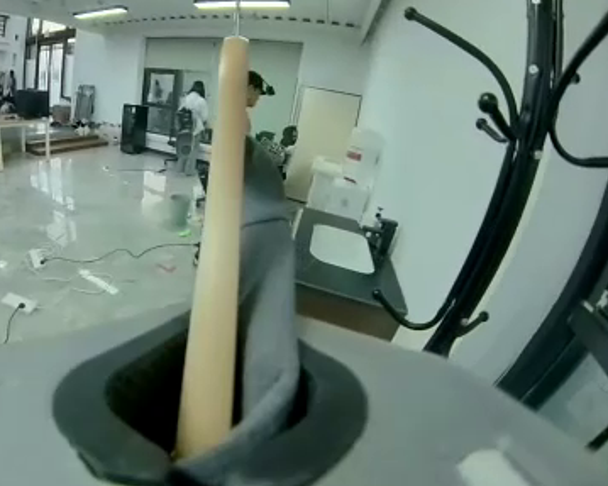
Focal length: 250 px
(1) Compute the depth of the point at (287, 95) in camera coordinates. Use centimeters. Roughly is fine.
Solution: 399 centimeters
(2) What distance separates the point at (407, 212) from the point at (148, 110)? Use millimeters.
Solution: 5137 millimeters
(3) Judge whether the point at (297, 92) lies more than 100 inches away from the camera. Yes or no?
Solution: yes
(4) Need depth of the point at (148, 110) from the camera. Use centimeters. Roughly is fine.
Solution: 400 centimeters
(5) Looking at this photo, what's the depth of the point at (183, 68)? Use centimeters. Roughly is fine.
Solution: 369 centimeters
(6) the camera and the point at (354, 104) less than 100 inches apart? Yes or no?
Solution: no
